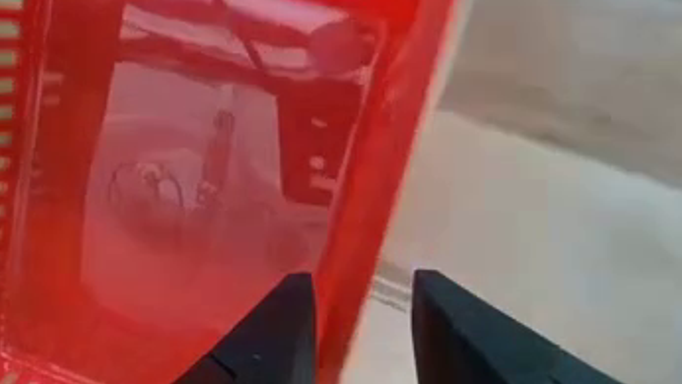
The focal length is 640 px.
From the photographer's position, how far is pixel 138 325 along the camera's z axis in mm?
176

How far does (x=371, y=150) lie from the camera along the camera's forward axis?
151mm

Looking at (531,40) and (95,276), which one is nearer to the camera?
(531,40)

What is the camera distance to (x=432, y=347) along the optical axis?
9.3 cm

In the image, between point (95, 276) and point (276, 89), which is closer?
point (276, 89)

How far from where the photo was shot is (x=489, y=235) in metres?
0.156

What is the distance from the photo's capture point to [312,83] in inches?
5.91

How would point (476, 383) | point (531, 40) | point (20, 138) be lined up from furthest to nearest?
point (20, 138) > point (531, 40) > point (476, 383)

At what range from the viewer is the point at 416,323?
103 millimetres

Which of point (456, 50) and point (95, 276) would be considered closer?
point (456, 50)

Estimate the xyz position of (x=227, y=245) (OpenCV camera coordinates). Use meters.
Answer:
(-0.030, 0.014, 0.165)

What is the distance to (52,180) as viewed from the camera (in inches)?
6.69

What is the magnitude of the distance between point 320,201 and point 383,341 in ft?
0.137

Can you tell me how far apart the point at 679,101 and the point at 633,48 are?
15 millimetres

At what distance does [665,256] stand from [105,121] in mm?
140

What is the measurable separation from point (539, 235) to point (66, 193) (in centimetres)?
12.3

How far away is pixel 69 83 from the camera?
16.2 centimetres

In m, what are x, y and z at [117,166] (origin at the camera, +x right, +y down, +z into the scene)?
(-0.059, -0.007, 0.165)

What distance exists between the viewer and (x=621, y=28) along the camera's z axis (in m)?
0.139

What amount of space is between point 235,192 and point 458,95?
0.059m

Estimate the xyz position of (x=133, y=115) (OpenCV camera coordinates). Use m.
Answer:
(-0.053, -0.020, 0.161)

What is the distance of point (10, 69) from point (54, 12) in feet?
0.060

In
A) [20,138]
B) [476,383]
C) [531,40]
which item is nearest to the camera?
[476,383]
